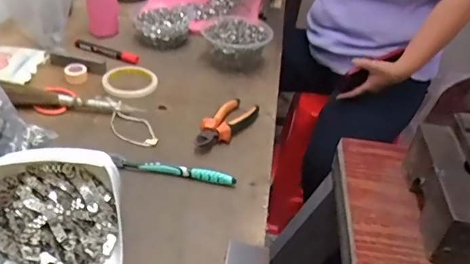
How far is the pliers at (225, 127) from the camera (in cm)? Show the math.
Edges: (198, 147), (256, 104)
Actual size parallel to the image plane: about 11.4 cm
Size in pixels = sqrt((256 - 198)^2 + (147 - 104)^2) = 72 px
Focal length: about 450 px
Distance = focal length * actual size / size in pixels = 450 * 11.4 / 72 = 71.2 cm
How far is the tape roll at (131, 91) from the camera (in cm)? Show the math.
Edges: (101, 82), (158, 82)
Actual size parallel to the image plane: about 10.4 cm
Size in pixels = 158 - 101 = 57 px
Distance = focal length * actual size / size in pixels = 450 * 10.4 / 57 = 82.1 cm
